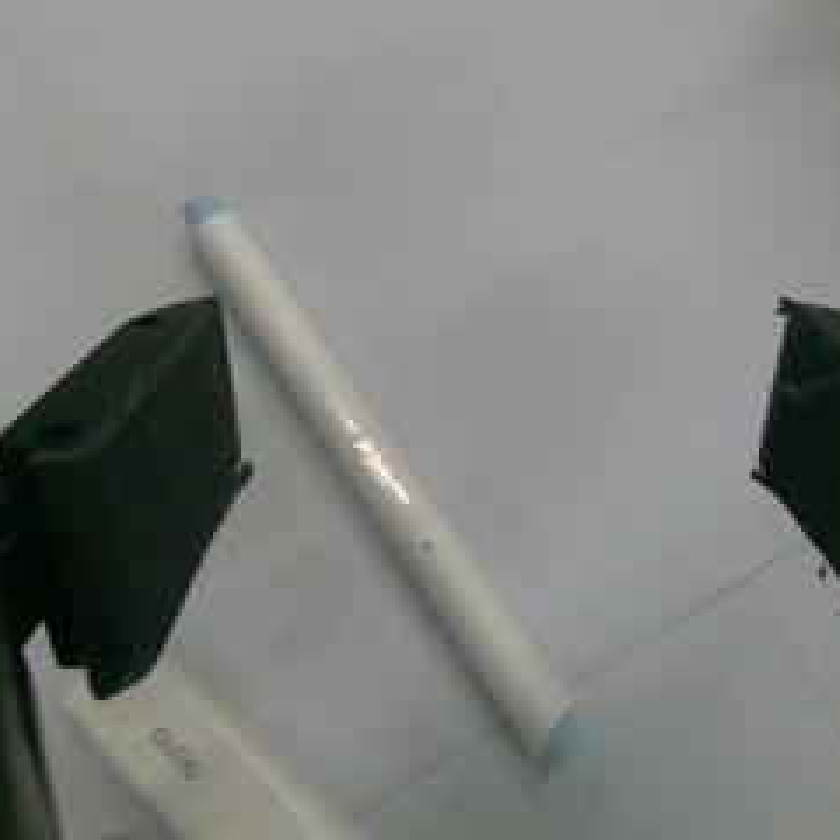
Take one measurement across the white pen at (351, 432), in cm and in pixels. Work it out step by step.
True span: about 14.6 cm
Edge pixels: (194, 197), (568, 755)
Apparent span = sqrt((568 - 194)^2 + (755 - 197)^2) = 672 px
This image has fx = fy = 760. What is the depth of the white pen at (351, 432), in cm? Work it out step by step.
Distance from the camera = focal length * true span / apparent span = 760 * 14.6 / 672 = 16.5 cm
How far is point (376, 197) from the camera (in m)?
0.19
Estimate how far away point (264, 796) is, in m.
0.13
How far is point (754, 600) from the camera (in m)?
0.17
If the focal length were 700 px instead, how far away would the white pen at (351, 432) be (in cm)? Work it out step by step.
Distance from the camera = focal length * true span / apparent span = 700 * 14.6 / 672 = 15.2 cm
